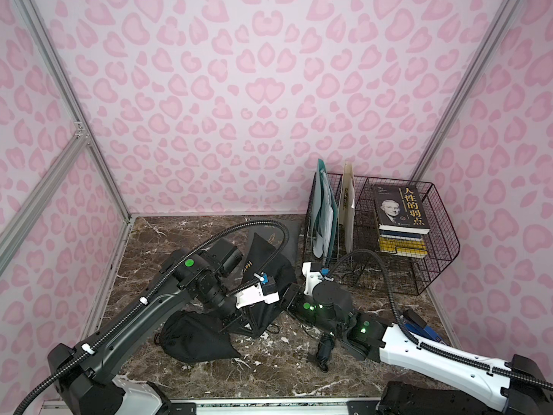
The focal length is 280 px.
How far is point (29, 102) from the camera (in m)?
0.741
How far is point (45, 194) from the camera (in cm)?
74.5
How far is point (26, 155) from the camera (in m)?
0.739
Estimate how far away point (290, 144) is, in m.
1.031
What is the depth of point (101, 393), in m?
0.399
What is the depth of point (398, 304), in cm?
96.2
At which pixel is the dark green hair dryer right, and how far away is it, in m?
(326, 342), 0.848 m
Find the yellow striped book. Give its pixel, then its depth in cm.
(409, 243), 97.5 cm
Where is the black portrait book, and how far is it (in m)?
(399, 207), 0.941 m
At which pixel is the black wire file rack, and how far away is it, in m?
(378, 223), 0.893 m
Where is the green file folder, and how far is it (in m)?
(326, 234), 0.920 m
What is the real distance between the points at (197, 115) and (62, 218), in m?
0.535
